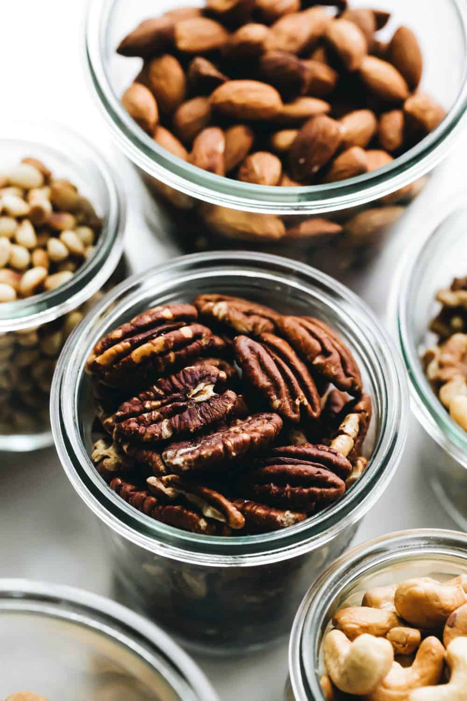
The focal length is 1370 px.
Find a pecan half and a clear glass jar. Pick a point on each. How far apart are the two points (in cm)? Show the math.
Pecan half: pixel (176, 406), depth: about 35.5 cm
Clear glass jar: pixel (233, 566), depth: about 34.4 cm
Offset across the image: about 4.2 cm
Depth offset = 35.5 - 34.4 = 1.1 cm
Total distance = sqrt(offset across the image^2 + depth offset^2) = sqrt(4.2^2 + 1.1^2) = 4.3 cm
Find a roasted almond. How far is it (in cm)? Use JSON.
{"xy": [247, 100], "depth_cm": 40.3}
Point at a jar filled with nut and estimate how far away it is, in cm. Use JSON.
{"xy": [229, 437], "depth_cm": 34.3}
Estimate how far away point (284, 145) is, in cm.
40.5
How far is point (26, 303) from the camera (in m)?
0.382
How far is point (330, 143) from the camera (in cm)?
39.6
